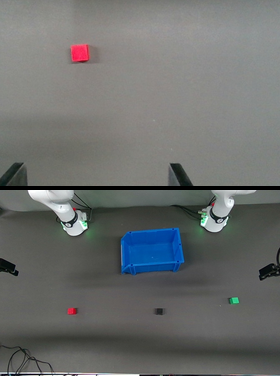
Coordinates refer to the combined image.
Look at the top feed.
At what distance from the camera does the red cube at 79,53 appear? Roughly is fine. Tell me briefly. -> It's 0.57 m away.
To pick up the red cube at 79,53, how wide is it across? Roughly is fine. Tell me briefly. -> Roughly 0.04 m.
